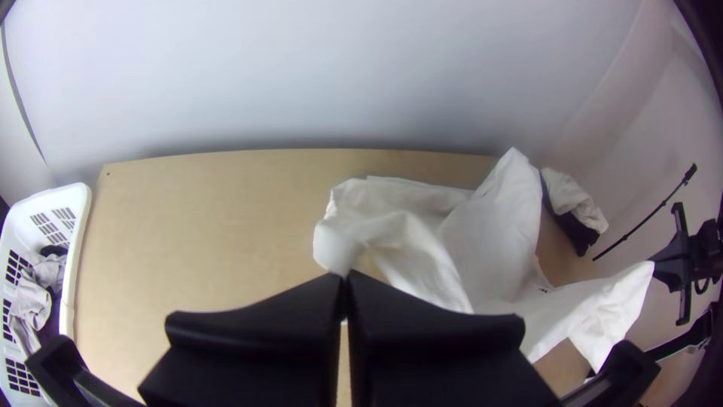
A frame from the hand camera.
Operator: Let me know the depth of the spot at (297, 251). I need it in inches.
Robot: 13.7in
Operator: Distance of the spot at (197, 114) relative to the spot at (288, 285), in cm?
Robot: 39.0cm
